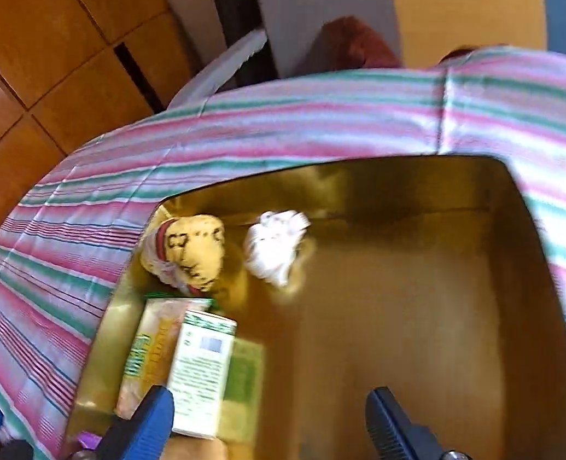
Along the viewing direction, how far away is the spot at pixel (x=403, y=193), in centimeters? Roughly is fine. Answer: 23cm, roughly.
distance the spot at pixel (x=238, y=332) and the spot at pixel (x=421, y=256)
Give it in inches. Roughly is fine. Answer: About 5in, straight-line.
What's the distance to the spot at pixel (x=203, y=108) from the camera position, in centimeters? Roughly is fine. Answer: It's roughly 50cm from the lens.
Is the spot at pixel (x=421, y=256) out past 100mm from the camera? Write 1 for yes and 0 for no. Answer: 1
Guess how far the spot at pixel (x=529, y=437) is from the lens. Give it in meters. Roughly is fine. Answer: 0.12m.
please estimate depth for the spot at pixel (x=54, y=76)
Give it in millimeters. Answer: Roughly 783mm from the viewpoint.
